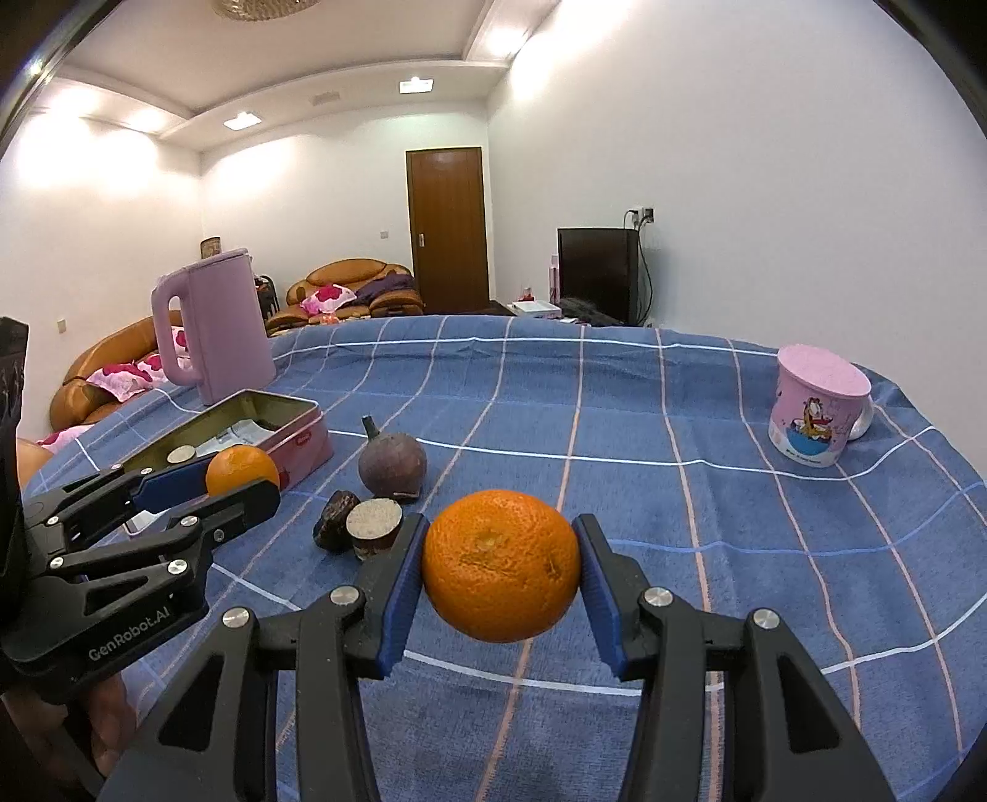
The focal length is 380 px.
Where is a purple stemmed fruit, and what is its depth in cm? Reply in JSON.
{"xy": [393, 464], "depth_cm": 23.9}
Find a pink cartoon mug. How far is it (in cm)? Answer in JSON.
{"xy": [818, 411], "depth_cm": 23.1}
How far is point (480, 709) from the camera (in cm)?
12.7
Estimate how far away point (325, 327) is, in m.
0.531
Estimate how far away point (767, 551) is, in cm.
18.2
